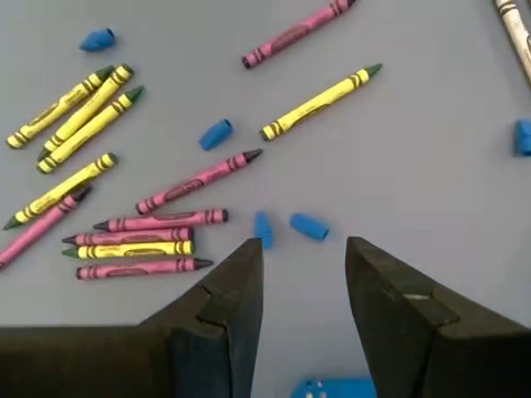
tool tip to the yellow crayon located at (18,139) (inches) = 9.6
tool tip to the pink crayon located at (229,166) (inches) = 5.4
